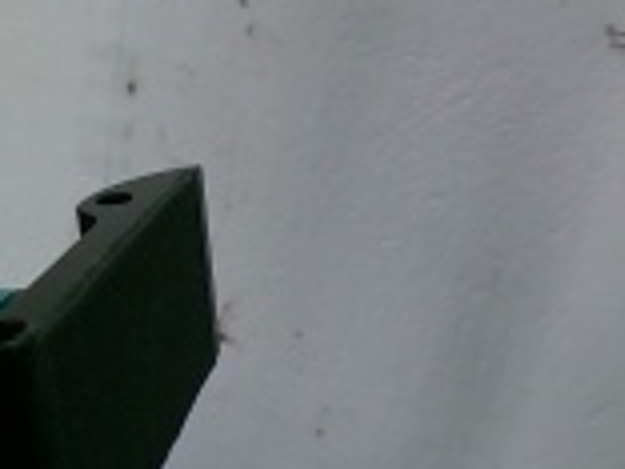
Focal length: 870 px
Question: How far is the spot at x=582, y=394 from me, looking through this camera, in cm? Digits only.
Answer: 24

Question: Is it the spot at x=346, y=414 or the spot at x=618, y=226 that's closer to the camera?
Answer: spot at x=618, y=226

Question: Tell me the distance from the camera to the spot at x=554, y=190. Answer in cm. Digits only.
Answer: 23

Question: 42 centimetres: is the spot at x=382, y=114 farther than that from the camera? (yes/no)
Answer: no

Question: For this image, determine the depth of the spot at x=62, y=98. Answer in cm. Digits only.
Answer: 27

Question: Estimate the distance between the camera and the spot at x=246, y=126. Answer in cm. Digits only.
Answer: 25

